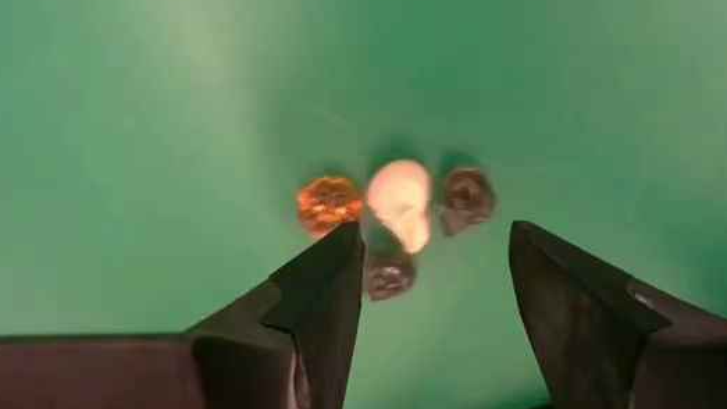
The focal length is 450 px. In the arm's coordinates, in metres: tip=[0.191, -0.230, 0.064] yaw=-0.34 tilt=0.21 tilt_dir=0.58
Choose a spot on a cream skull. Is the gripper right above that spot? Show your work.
Cream skull: at (401, 202)
Spot straight below the gripper: (424, 224)
Error right in the picture ≈ -0.006 m
Error up in the picture ≈ 0.007 m
Picture right, in the arm's axes = (cos(yaw), sin(yaw)) = (cos(-0.34), sin(-0.34)) = (0.943, -0.333)
Picture up, in the arm's axes = (-sin(yaw), cos(yaw)) = (0.333, 0.943)
Move = error right × picture right + error up × picture up = -0.006 × (0.943, -0.333) + 0.007 × (0.333, 0.943) = (-0.003, 0.009) m
Goal = tip + move = (0.191, -0.230) + (-0.003, 0.009) = (0.188, -0.221) m
Length of the move = √((-0.003)² + 0.009²) = 0.009 m
Lined up (within 0.02 m)? 0.009 < 0.02, so yes
